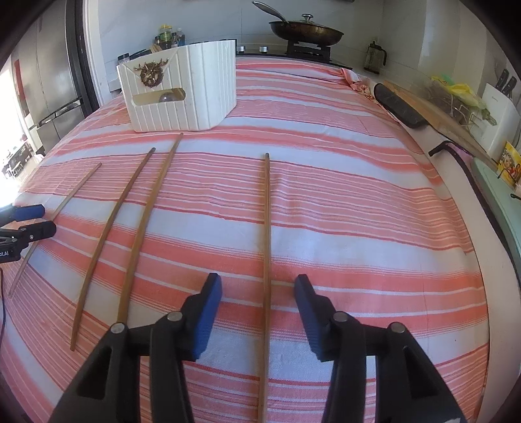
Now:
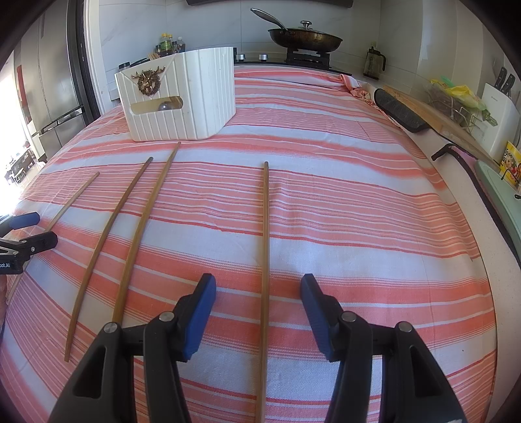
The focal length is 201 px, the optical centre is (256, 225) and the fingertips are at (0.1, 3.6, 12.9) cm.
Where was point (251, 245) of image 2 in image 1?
[253, 233]
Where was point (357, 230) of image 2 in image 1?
[354, 220]
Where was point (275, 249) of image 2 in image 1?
[276, 236]
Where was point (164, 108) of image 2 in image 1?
[166, 100]
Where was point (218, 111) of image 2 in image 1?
[220, 103]
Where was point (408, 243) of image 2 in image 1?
[403, 234]
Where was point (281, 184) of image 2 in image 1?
[281, 174]
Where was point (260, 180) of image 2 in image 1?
[261, 171]
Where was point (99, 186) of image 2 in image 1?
[101, 176]
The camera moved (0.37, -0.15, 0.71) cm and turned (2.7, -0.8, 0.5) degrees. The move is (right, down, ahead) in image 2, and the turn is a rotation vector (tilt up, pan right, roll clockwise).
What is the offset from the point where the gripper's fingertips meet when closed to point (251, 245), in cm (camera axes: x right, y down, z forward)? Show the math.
Same point in image 1: (253, 233)
Lens distortion: small
Corrected for the turn = (253, 233) rotated by (-2.7, 0.8, -0.5) degrees = (256, 243)
Shift in x = 256 - 251 = 5 px, too small to triangulate
Depth by eye ≈ 14.2 cm
Right of the camera = (x - centre x) × depth / focal length = (251 - 256) × 14.2 / 201 = -0.4 cm
Down from the camera = (y - centre y) × depth / focal length = (245 - 225) × 14.2 / 201 = 1.4 cm
From the fingertips = (right, down, depth) - fingertips = (-0.4, 1.4, 14.2) - (0.1, 3.6, 12.9) = (-0.5, -2.2, 1.3) cm
Between the fingers? no
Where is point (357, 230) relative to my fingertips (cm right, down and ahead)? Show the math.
Same point in image 1: (354, 220)
Lens distortion: small
Corrected for the turn = (354, 220) rotated by (-2.7, 0.8, -0.5) degrees = (357, 229)
Shift in y = 229 - 230 = -1 px, too small to triangulate
Depth by eye ≈ 14.9 cm
Right of the camera ≈ 8.2 cm
Down from the camera ≈ 0.4 cm
From the fingertips = (right, down, depth) - fingertips = (8.2, 0.4, 14.9) - (0.1, 3.6, 12.9) = (8.1, -3.2, 2.0) cm
Between the fingers? no
